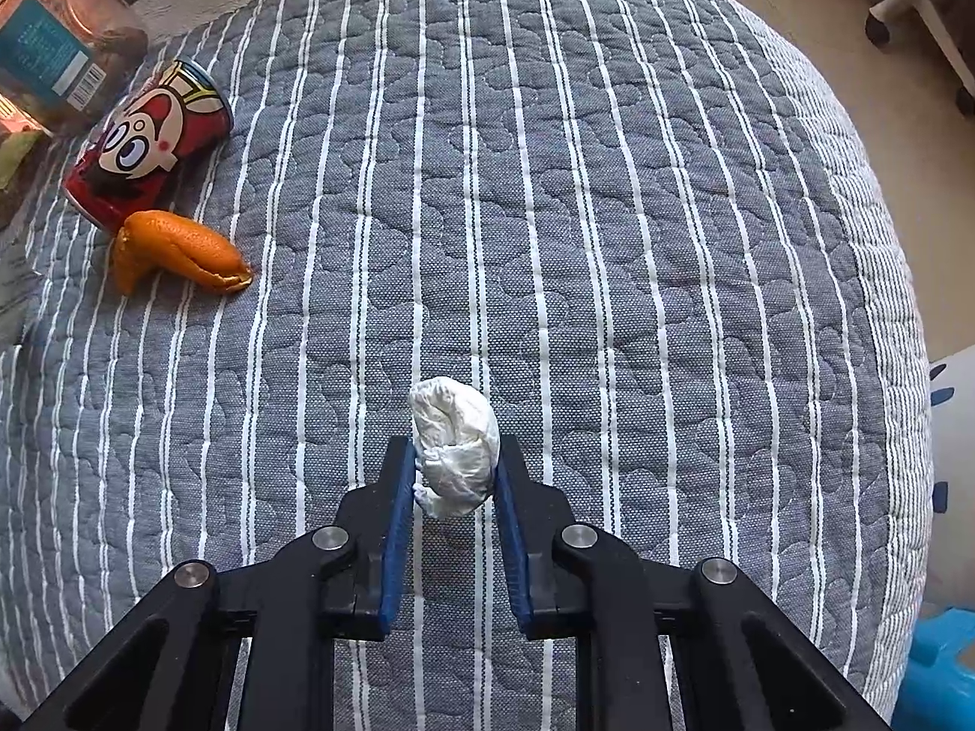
- gripper aperture needed for the white tissue @ column 457, row 436? I need it in centimeters. Round it. Spell it out.
- Two centimetres
- What's the overall length of the white tissue @ column 457, row 436? I need it in centimeters. Round it. Spell it out.
- Four centimetres
